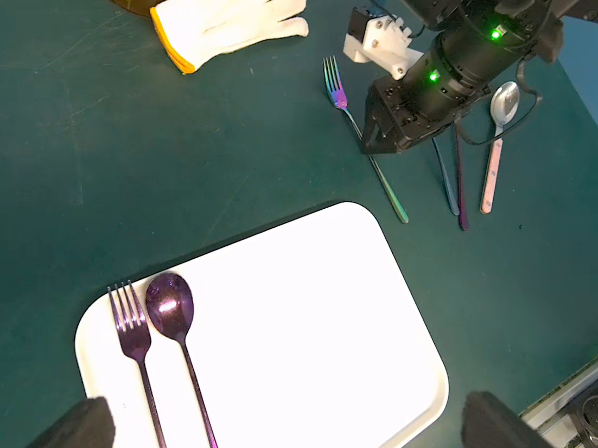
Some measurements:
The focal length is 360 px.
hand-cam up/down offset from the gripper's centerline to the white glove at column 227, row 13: Up 7 centimeters
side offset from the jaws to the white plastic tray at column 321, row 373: Right 3 centimeters
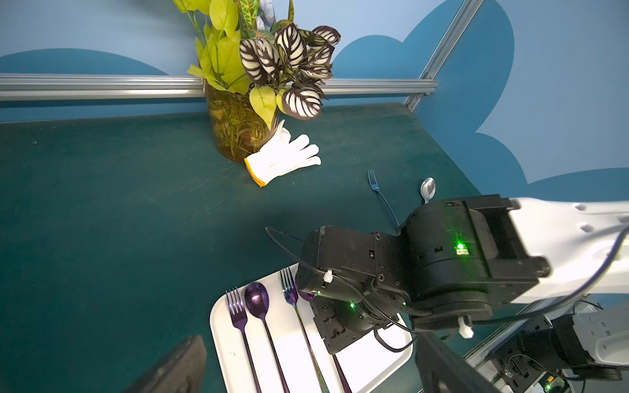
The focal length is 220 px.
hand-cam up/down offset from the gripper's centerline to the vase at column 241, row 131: Up 2 centimeters
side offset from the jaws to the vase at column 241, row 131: Left 14 centimeters
